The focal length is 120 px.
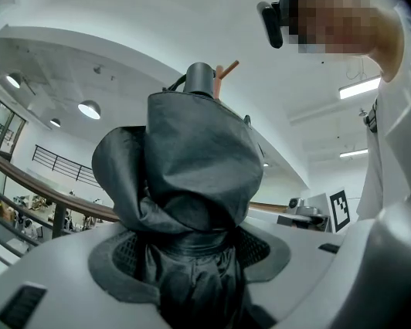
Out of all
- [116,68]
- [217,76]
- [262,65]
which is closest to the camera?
[217,76]

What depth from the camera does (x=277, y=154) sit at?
2.20m

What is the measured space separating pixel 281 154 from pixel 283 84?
1.34m

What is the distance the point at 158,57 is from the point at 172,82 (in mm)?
301

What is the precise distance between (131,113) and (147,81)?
1671 mm

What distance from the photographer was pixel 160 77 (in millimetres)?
973

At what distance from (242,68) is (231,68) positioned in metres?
1.61

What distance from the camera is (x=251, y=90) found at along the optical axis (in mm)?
1735

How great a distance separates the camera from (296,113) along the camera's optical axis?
228.8cm

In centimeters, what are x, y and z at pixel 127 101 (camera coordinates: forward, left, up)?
(284.5, 239.7, 196.7)

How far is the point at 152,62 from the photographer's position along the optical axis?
0.81 metres

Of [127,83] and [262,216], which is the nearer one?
[262,216]

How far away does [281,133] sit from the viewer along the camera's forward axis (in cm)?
239.7

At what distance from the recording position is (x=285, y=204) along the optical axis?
455.9 centimetres

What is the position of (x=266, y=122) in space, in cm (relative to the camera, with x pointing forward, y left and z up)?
(196.3, -113.5, 75.5)

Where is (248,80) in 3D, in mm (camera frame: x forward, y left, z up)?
(1633, -757, 1386)

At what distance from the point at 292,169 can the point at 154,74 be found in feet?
11.62

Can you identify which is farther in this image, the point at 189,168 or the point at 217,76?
the point at 217,76

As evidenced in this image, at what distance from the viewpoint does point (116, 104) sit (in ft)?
9.52

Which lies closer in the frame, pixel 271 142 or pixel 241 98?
pixel 241 98

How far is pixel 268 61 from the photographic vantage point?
4.277 ft

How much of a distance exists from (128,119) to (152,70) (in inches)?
147.58

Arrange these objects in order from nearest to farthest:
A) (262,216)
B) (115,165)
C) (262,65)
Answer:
(115,165)
(262,216)
(262,65)
